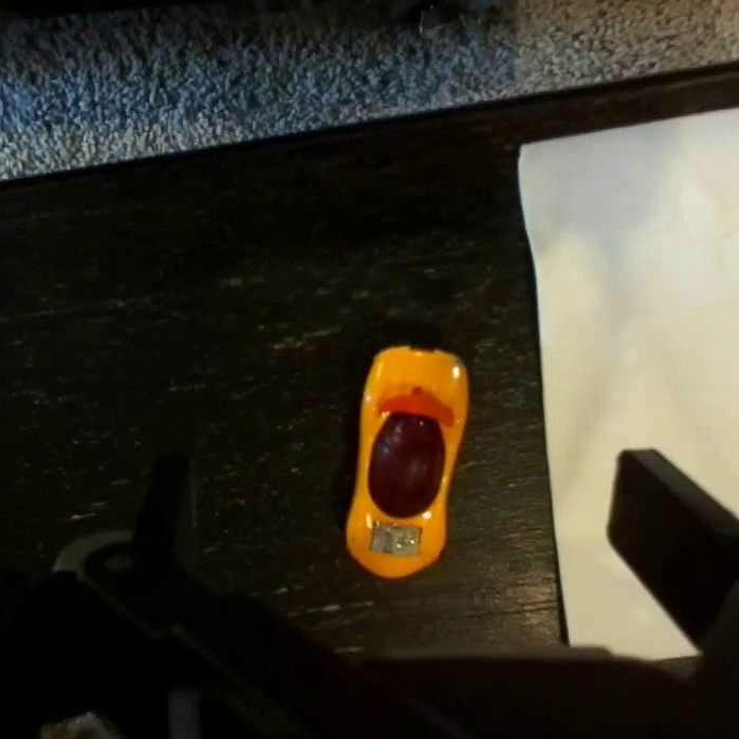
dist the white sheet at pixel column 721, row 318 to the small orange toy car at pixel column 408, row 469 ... 10.4 cm
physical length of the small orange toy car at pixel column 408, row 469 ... 7.2 cm
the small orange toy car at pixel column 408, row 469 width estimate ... 2.8 cm
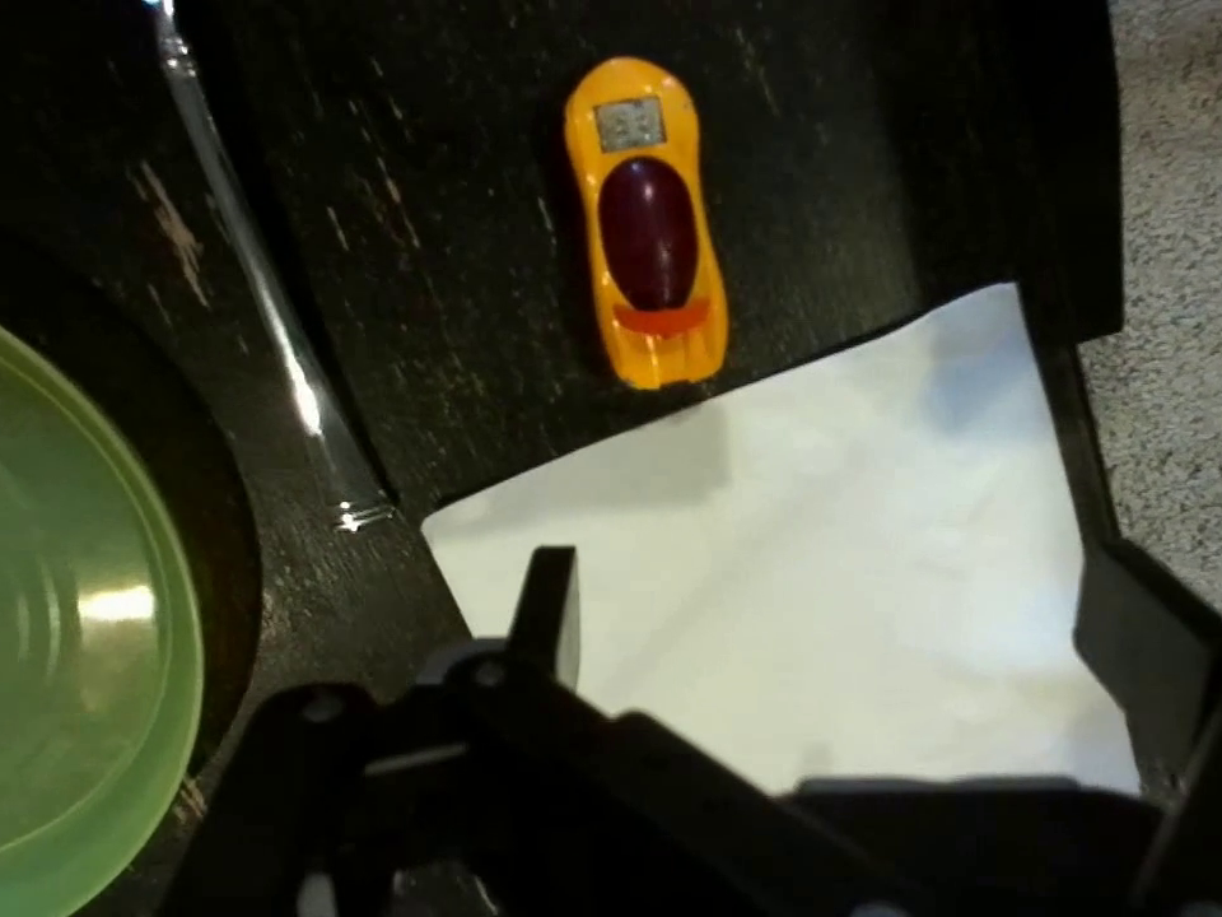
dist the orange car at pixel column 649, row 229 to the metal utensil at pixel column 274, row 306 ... 9.2 cm
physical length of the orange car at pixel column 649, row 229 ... 7.3 cm
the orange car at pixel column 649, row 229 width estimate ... 2.7 cm
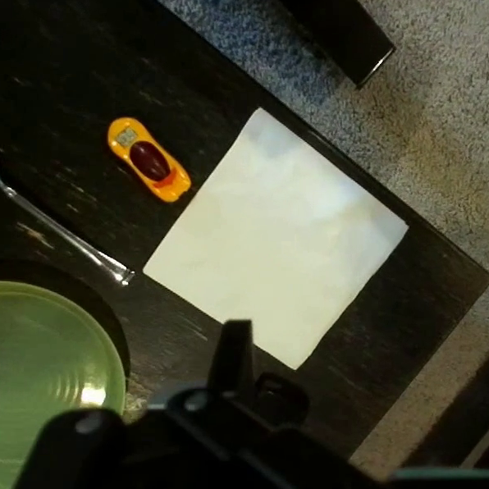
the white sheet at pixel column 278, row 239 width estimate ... 16.4 cm
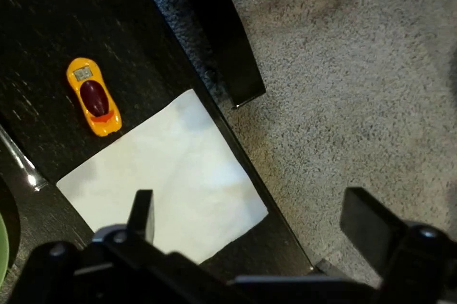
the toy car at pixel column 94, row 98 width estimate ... 2.7 cm
